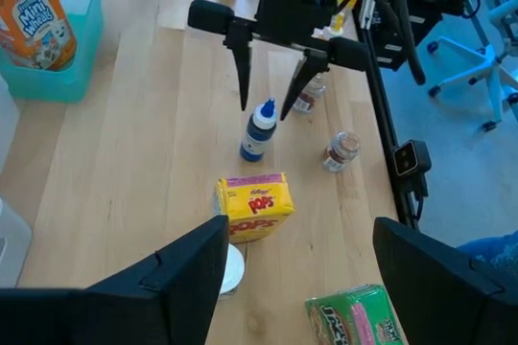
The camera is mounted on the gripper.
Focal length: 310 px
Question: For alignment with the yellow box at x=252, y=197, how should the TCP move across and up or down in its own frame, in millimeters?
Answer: 28 to the left, 61 down

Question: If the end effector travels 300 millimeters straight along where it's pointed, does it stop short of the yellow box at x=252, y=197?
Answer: Nope

